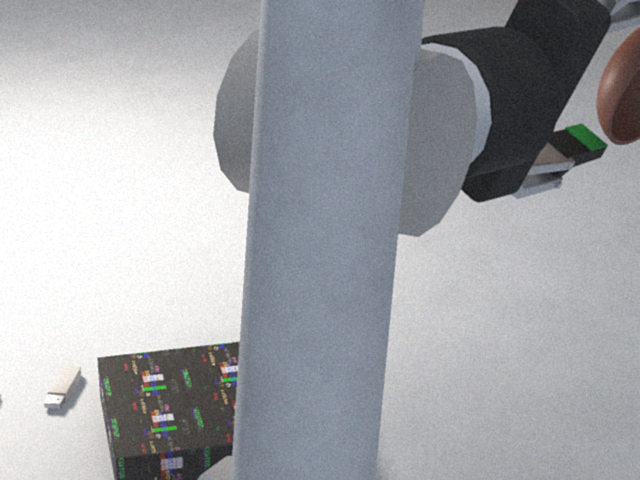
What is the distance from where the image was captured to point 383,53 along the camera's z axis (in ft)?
2.028

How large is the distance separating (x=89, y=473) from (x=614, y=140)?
15.78 inches

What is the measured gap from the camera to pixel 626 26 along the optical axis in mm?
832

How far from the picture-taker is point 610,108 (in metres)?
0.894

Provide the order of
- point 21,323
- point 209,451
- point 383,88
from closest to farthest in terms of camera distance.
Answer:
point 383,88, point 209,451, point 21,323

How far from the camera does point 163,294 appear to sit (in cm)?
125.4

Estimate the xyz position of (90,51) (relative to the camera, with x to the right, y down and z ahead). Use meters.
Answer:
(-0.276, -0.227, 1.859)

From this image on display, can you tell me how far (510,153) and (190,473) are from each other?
32.9 cm

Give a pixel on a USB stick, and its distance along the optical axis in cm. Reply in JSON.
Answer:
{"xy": [63, 387], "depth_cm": 110.1}

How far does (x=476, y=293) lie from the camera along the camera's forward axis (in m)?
1.250

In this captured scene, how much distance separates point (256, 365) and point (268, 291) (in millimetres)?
35

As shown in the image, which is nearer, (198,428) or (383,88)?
(383,88)

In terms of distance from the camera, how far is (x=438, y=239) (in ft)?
4.422

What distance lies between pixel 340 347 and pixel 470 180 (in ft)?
0.736

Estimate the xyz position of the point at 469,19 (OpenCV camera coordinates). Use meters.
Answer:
(0.190, -0.281, 1.967)

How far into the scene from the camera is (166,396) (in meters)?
1.035

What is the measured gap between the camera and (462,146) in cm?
73.5

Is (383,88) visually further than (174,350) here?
No
